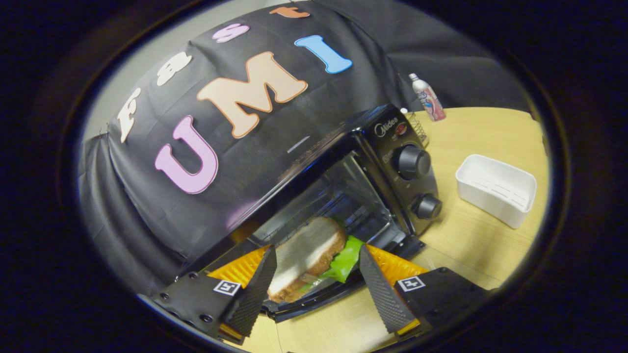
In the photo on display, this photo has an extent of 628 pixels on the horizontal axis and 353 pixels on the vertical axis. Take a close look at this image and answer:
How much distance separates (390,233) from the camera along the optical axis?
7.56 inches

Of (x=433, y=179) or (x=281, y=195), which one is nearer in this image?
(x=281, y=195)

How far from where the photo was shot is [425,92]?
1.055ft

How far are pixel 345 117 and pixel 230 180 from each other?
0.545 metres

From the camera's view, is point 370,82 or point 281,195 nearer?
point 281,195

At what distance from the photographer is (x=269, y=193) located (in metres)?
0.110

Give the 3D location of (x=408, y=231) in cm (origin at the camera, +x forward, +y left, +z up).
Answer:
(16.9, -11.4, -7.0)

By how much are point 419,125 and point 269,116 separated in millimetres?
493

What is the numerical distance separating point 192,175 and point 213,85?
0.422 metres

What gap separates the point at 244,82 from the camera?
44.8cm

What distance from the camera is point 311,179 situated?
0.109m

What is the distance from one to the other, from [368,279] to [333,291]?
4.42 inches

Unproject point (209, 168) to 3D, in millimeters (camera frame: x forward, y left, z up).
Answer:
(507, 406, 63)

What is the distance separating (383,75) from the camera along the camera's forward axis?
1.957ft

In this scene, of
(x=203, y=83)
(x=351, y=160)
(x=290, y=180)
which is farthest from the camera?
(x=203, y=83)

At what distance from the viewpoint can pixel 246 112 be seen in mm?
492

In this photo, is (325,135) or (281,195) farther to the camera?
(325,135)

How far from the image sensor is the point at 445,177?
0.231 metres

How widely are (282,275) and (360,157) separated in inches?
5.91

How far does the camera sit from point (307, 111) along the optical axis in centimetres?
56.3

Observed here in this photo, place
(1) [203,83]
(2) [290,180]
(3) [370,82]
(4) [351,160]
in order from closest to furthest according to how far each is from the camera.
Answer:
(2) [290,180], (4) [351,160], (1) [203,83], (3) [370,82]

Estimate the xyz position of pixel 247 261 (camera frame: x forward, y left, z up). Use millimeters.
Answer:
(98, 52, -67)

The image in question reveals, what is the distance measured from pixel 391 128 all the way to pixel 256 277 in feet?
0.510
